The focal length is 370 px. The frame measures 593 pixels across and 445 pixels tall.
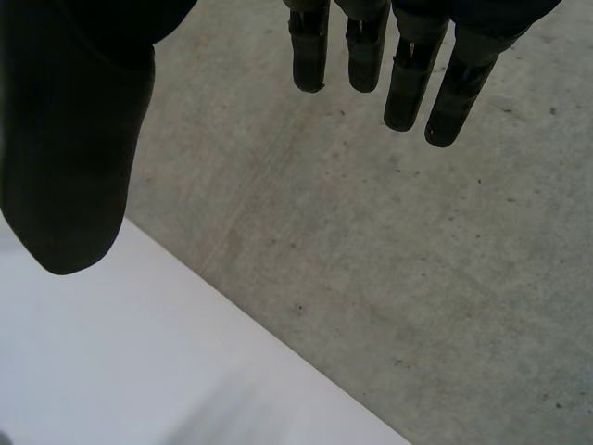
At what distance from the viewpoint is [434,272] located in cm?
63.1

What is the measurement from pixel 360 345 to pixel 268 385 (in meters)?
0.198

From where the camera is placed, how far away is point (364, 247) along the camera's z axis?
663 millimetres

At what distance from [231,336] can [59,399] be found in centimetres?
29.4

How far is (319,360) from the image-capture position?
2.268 ft

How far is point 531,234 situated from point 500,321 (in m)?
0.152

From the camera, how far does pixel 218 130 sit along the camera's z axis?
0.737 metres

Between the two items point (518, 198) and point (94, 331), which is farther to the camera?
point (518, 198)

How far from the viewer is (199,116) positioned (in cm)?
74.7

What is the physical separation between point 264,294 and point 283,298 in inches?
1.59

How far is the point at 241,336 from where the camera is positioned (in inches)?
25.24

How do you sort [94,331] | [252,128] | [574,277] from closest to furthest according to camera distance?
[94,331]
[574,277]
[252,128]

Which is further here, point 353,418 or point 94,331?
point 353,418

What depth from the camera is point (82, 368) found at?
0.403 meters

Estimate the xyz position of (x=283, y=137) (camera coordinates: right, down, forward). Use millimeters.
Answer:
(-18, -156, 699)

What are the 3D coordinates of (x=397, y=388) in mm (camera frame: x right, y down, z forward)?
(188, 305, 653)

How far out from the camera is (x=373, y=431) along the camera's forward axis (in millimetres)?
616

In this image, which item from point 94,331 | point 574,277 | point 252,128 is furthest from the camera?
point 252,128

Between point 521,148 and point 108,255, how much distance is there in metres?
0.714

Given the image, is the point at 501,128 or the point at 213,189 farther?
the point at 213,189

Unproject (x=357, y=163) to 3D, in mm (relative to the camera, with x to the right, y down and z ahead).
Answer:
(116, -101, 662)

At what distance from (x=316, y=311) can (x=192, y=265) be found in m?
0.274

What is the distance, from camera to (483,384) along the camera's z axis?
0.614 meters
